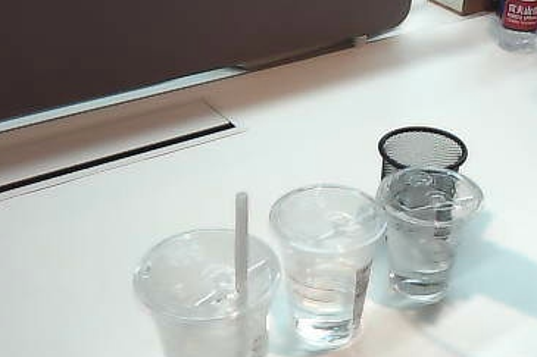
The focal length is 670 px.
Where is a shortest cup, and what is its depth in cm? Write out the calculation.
Location: (430, 203)
Edge pixels: (393, 288), (441, 168)
Span in pixels = √((441 - 393)² + (288 - 168)²) = 129 px
Physical span ≈ 12.3 cm
Depth = focal length · physical span / span in pixels = 670 · 12.3 / 129 = 63.9 cm
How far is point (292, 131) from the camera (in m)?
0.896
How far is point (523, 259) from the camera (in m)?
0.711
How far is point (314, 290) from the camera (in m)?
0.548
